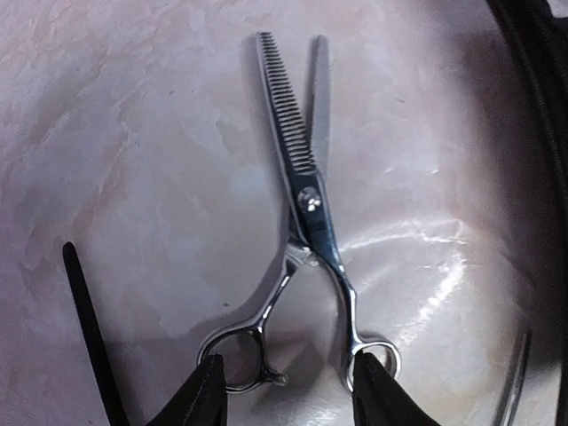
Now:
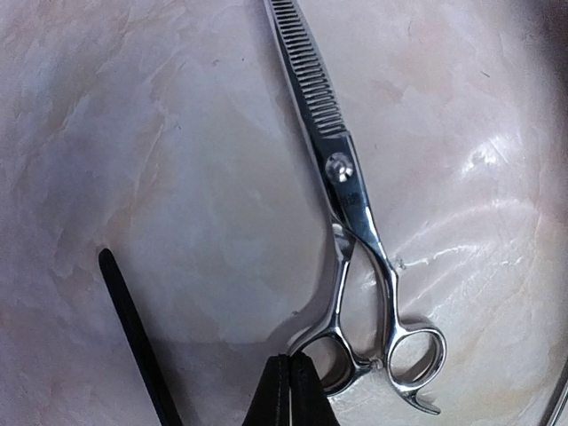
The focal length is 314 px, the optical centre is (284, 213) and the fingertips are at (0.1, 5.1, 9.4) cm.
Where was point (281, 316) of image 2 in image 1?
[213, 307]
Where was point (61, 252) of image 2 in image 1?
[31, 246]
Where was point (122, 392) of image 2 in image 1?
[74, 383]
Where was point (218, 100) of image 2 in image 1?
[171, 123]
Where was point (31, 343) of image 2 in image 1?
out of view
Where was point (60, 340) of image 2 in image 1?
[22, 329]
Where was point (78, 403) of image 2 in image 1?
[32, 395]
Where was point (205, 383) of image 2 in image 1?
[146, 372]
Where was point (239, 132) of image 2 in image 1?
[185, 149]
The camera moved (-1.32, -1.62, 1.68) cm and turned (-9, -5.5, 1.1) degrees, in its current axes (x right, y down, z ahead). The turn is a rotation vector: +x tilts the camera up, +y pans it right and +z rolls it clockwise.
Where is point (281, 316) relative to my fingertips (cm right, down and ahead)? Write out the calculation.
In image 1: (213, 307)
Lens distortion: small
Without the rotation = (213, 307) rotated by (9, 5.5, -1.1) degrees = (247, 255)
Shift in y = 255 − 316 = -61 px
Pixels from centre = 255 − 213 = 42 px
Depth = (focal length × move down − pixels from centre × move ahead) ÷ shift = (314 × (-1.62) − 42 × 1.68) ÷ (-61) = (-508.68 − 70.56) ÷ (-61) = -579.24 ÷ (-61) = 9.5 cm
Right of the camera = (x − centre x) × depth ÷ focal length = (281 − 284) × 9.5 ÷ 314 = -0.1 cm
Down from the camera = (y − centre y) × depth ÷ focal length = (316 − 213) × 9.5 ÷ 314 = 3.1 cm
Offset = (right, down, depth) − fingertips = (-0.1, 3.1, 9.5) − (0.1, 5.1, 9.4) = (-0.2, -2.0, 0.1) cm
Would the fingertips close on that exact spot? maybe
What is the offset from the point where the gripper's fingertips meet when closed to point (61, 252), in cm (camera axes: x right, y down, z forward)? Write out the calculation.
In image 1: (31, 246)
Lens distortion: large, but it mostly cancels out here
Without the rotation = (31, 246) rotated by (9, 5.5, -1.1) degrees = (79, 200)
Shift in y = 200 − 252 = -52 px
Pixels from centre = 200 − 213 = -13 px
Depth = (focal length × move down − pixels from centre × move ahead) ÷ shift = (314 × (-1.62) − (-13) × 1.68) ÷ (-52) = (-508.68 − (-21.84)) ÷ (-52) = -486.84 ÷ (-52) = 9.4 cm
Right of the camera ≈ -8.1 cm
Down from the camera ≈ 1.4 cm
Offset = (right, down, depth) − fingertips = (-8.1, 1.4, 9.4) − (0.1, 5.1, 9.4) = (-8.2, -3.7, 0.0) cm
Would the fingertips close on that exact spot? no
